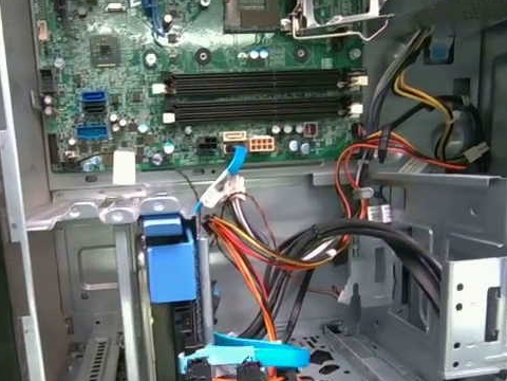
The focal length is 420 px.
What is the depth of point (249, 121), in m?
0.325
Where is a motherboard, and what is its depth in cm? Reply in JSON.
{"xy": [179, 67], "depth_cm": 31.6}
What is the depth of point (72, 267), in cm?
34.6
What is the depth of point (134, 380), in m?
0.203
